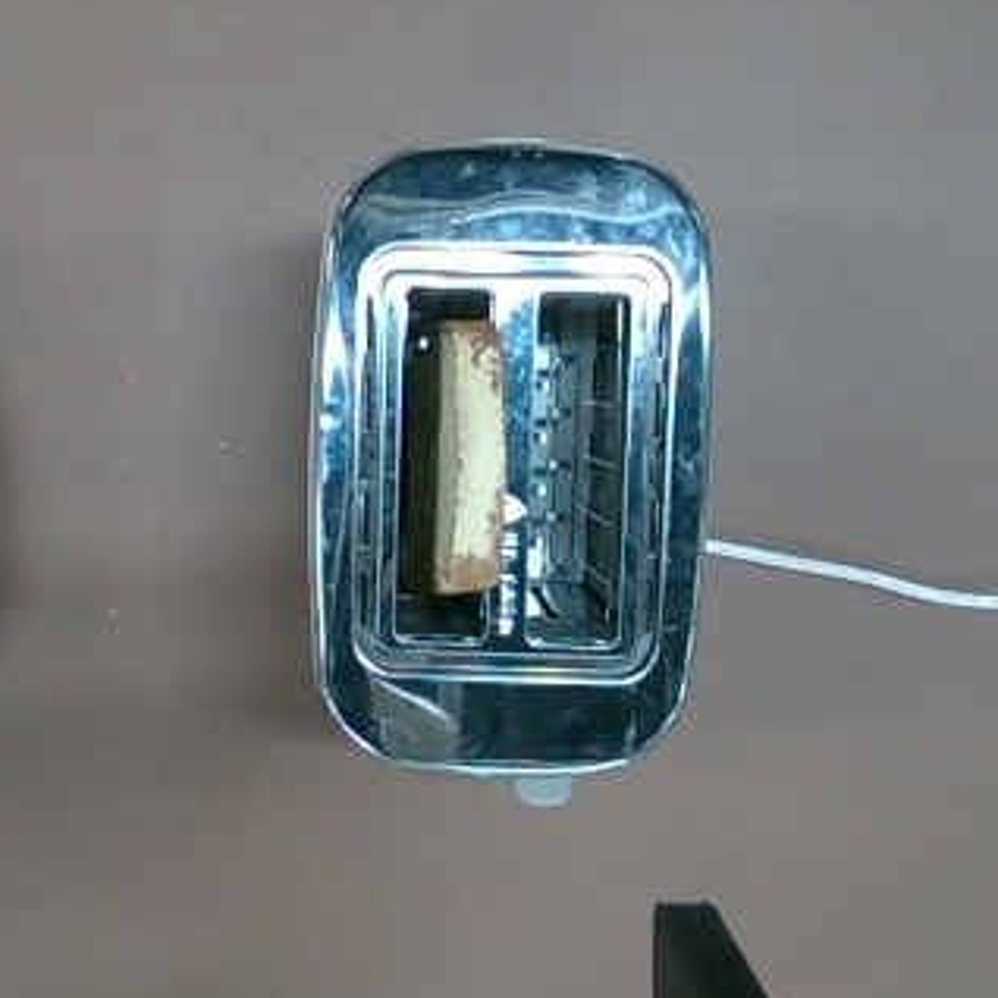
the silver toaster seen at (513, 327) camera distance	0.475 metres
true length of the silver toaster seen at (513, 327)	0.247 metres
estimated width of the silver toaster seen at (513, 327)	0.154 metres
